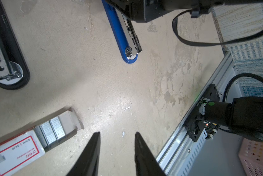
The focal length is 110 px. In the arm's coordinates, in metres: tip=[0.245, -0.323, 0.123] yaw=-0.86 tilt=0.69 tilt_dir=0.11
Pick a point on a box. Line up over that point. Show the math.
Box: at (13, 151)
Spot straight below the gripper: (89, 112)
Offset right in the image ≈ -0.099 m
Offset up in the image ≈ -0.035 m
Image right, in the arm's axes = (cos(yaw), sin(yaw)) = (cos(-0.86), sin(-0.86)) = (0.652, -0.758)
Image up, in the arm's axes = (-sin(yaw), cos(yaw)) = (0.758, 0.652)
Move = offset right × image right + offset up × image up = -0.099 × (0.652, -0.758) + (-0.035) × (0.758, 0.652) = (-0.091, 0.052) m
Goal = tip + move = (0.245, -0.323) + (-0.091, 0.052) = (0.154, -0.271) m
Distance to move = √((-0.091)² + 0.052²) = 0.105 m
Lined up before moving (within 0.02 m)? 0.105 ≥ 0.02, so no
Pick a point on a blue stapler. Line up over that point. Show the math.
Blue stapler: at (117, 26)
Spot straight below the gripper: (89, 112)
Offset right in the image ≈ 0.049 m
Offset up in the image ≈ 0.156 m
Image right, in the arm's axes = (cos(yaw), sin(yaw)) = (cos(-0.86), sin(-0.86)) = (0.652, -0.758)
Image up, in the arm's axes = (-sin(yaw), cos(yaw)) = (0.758, 0.652)
Move = offset right × image right + offset up × image up = 0.049 × (0.652, -0.758) + 0.156 × (0.758, 0.652) = (0.150, 0.065) m
Goal = tip + move = (0.245, -0.323) + (0.150, 0.065) = (0.395, -0.258) m
Distance to move = √(0.150² + 0.065²) = 0.163 m
Lined up before moving (within 0.02 m)? 0.163 ≥ 0.02, so no
